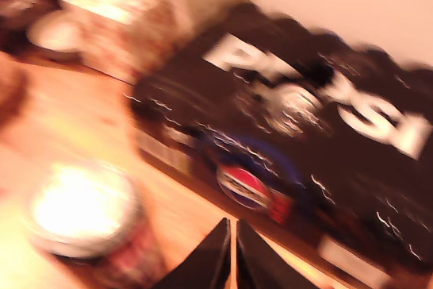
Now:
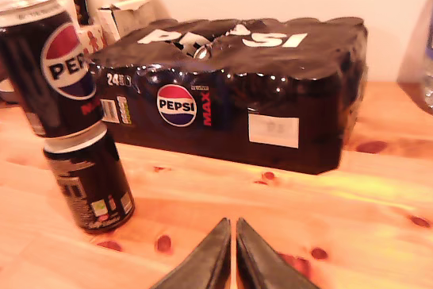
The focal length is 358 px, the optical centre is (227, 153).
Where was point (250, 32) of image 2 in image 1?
[352, 93]
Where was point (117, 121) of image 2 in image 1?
[171, 164]
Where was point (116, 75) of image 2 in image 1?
[177, 132]
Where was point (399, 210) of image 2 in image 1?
out of view
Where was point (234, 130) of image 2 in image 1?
[305, 239]
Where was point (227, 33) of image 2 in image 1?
[324, 92]
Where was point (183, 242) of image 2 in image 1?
out of view
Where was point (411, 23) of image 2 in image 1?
out of view
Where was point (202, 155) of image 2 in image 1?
[260, 232]
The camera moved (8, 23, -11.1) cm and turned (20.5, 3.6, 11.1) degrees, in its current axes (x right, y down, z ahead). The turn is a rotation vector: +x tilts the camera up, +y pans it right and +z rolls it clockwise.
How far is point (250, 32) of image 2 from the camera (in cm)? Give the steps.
Same point in image 1: (352, 93)
Lens distortion: small
Corrected for the turn = (352, 93) rotated by (-20.5, -3.6, -11.1) degrees = (325, 201)
Disparity in y = 201 - 32 = 169 px
Pixels from centre = 201 - 153 = 48 px
Depth = (focal length * move down - pixels from centre * move ahead) / disparity = (358 * 23 - 48 * (-11.1)) / 169 = (8234 - (-532.8)) / 169 = 8766.8 / 169 = 51.9 cm
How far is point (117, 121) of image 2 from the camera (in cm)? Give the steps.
Same point in image 1: (171, 164)
Lens distortion: small
Corrected for the turn = (171, 164) rotated by (-20.5, -3.6, -11.1) degrees = (159, 314)
Disparity in y = 314 - 121 = 193 px
Pixels from centre = 314 - 153 = 161 px
Depth = (focal length * move down - pixels from centre * move ahead) / disparity = (358 * 23 - 161 * (-11.1)) / 193 = (8234 - (-1787.1)) / 193 = 10021.1 / 193 = 51.9 cm
